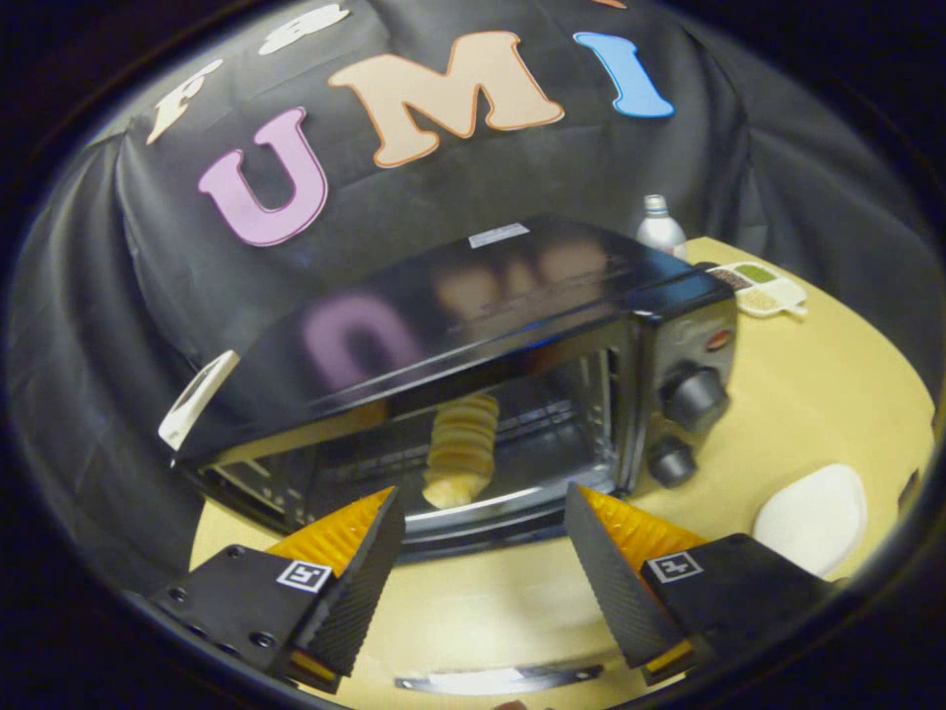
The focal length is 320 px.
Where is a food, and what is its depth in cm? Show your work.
Position in the image: (461, 451)
Opposite edges: (428, 447), (494, 454)
Size in pixels = √((494 − 428)² + (454 − 447)²) = 66 px
Real size ≈ 4.5 cm
Distance = focal length × real size ÷ size in pixels = 320 × 4.5 ÷ 66 = 21.8 cm
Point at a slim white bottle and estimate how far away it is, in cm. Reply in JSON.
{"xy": [659, 229], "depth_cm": 29.9}
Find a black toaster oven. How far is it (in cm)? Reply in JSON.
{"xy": [458, 325], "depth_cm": 13.5}
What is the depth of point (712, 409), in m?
0.119
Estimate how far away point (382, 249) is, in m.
0.571
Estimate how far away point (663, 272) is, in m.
0.122
